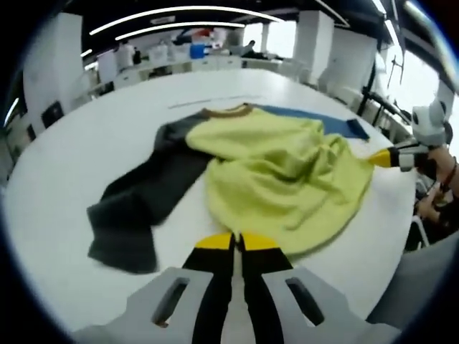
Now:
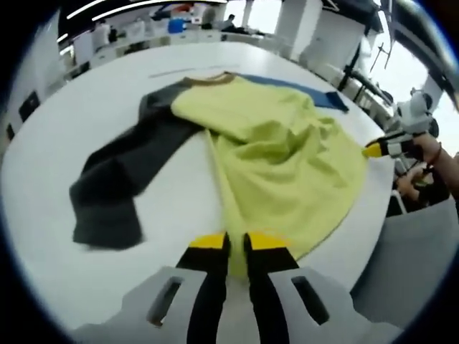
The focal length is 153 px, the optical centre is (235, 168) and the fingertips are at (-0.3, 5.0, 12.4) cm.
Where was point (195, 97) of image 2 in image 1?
[211, 129]
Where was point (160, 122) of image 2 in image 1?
[175, 153]
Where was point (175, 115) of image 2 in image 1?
[190, 147]
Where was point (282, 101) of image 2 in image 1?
[298, 130]
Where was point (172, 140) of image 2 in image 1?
[187, 174]
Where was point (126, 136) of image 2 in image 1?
[142, 167]
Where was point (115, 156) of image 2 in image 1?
[132, 187]
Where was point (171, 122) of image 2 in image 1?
[186, 154]
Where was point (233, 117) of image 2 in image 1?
[247, 148]
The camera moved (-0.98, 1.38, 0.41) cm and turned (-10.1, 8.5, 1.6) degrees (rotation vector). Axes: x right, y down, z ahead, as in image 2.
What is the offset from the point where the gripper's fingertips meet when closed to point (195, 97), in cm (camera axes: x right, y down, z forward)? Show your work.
In image 1: (211, 129)
Lens distortion: too large to triangulate
Depth by eye ≈ 22.4 cm
Right of the camera ≈ -6.4 cm
Down from the camera ≈ -11.5 cm
From the fingertips = (right, down, depth) - fingertips = (-6.4, -11.5, 22.4) - (-0.3, 5.0, 12.4) = (-6.1, -16.5, 10.0) cm
If I closed now, would that point be between the fingertips? no
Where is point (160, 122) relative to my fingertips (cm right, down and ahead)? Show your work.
In image 1: (175, 153)
Lens distortion: too large to triangulate
Depth by eye ≈ 19.4 cm
Right of the camera ≈ -10.8 cm
Down from the camera ≈ -6.7 cm
From the fingertips = (right, down, depth) - fingertips = (-10.8, -6.7, 19.4) - (-0.3, 5.0, 12.4) = (-10.5, -11.7, 7.0) cm
If I closed now, would that point be between the fingertips? no
